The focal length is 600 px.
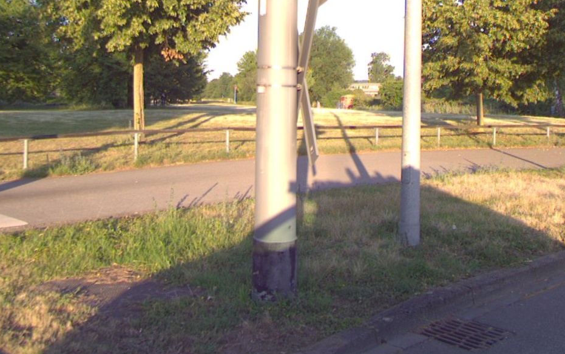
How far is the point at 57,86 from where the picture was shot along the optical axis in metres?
40.7

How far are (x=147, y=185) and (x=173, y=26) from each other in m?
6.81

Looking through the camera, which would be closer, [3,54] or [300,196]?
[300,196]

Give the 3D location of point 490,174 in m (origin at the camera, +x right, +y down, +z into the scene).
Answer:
(3.88, -0.07, 11.47)

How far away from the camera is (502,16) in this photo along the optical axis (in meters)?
18.8

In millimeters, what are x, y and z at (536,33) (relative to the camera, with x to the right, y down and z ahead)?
(8037, -4383, 19052)

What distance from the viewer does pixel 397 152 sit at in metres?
15.6

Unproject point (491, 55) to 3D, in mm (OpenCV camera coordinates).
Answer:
(7561, -4255, 21795)

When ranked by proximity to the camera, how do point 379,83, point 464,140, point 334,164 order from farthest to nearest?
point 379,83
point 464,140
point 334,164

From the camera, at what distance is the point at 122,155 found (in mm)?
12966

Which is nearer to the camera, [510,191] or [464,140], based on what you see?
[510,191]

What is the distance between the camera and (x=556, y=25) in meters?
18.4

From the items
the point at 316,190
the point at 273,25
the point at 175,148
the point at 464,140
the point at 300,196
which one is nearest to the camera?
the point at 273,25

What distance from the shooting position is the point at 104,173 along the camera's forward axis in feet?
37.6

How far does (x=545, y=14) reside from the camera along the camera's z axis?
18296 millimetres

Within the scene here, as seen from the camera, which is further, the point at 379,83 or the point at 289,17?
the point at 379,83

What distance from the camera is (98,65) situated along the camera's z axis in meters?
40.5

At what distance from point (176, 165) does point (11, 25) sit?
33104 millimetres

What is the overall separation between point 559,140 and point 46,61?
101ft

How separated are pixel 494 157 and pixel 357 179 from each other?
5.43m

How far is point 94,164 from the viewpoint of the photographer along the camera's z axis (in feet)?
39.3

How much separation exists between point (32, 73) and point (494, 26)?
31.2 m

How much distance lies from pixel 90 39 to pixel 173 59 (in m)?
3.65
